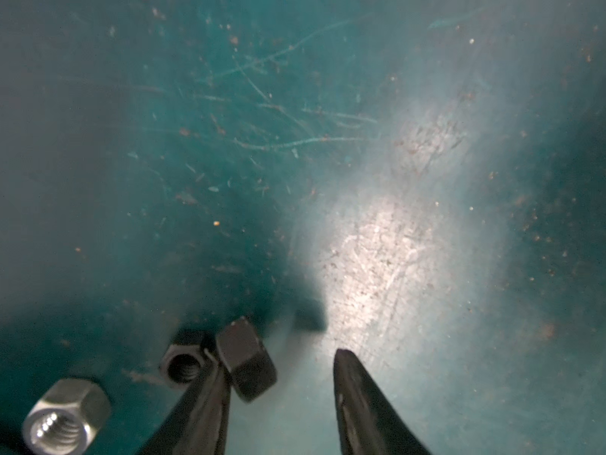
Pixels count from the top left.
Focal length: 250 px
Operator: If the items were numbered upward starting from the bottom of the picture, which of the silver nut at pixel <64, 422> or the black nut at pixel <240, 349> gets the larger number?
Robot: The black nut
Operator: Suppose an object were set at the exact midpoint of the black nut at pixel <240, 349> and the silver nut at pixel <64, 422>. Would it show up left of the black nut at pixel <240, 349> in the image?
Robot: Yes
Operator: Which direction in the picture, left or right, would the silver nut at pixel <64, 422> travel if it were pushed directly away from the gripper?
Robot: Left
